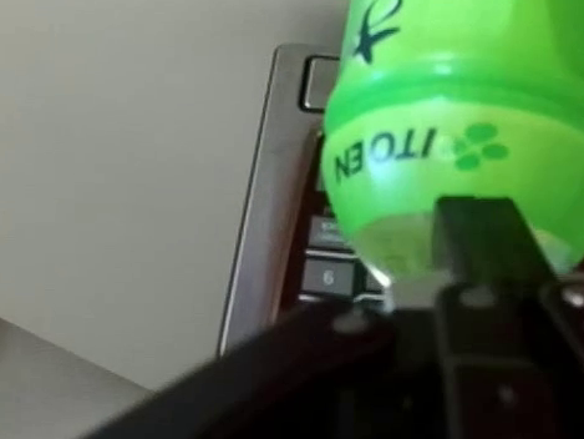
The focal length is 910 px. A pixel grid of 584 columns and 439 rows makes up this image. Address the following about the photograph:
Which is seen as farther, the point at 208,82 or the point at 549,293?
the point at 208,82

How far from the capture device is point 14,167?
518mm

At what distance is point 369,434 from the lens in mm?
125

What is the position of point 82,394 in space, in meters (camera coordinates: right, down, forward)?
(-0.179, 0.149, 0.801)

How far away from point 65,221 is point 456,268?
1.478 feet

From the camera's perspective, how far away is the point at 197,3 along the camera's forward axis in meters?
0.385

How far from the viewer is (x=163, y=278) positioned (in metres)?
0.611

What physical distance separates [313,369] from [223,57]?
317mm

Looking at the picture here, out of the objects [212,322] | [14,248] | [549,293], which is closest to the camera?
[549,293]

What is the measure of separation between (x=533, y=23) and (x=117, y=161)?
14.09 inches

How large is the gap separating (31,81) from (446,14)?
0.320 meters

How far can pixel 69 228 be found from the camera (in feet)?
1.865

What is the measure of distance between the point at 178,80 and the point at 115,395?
44.2 cm

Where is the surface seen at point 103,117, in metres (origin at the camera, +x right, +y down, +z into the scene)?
(-0.096, -0.052, 0.465)

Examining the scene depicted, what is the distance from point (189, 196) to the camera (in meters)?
0.518

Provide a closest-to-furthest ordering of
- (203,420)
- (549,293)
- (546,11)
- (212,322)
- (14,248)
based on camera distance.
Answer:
(203,420) → (549,293) → (546,11) → (14,248) → (212,322)

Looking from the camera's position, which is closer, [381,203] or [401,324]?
[401,324]

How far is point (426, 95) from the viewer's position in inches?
6.61

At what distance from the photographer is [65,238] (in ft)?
1.907

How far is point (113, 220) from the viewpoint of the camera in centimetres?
55.2

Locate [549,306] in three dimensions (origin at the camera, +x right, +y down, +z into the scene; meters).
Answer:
(0.036, 0.012, 0.126)

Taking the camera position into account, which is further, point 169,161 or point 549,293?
point 169,161

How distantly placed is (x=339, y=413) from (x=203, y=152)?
1.210 feet
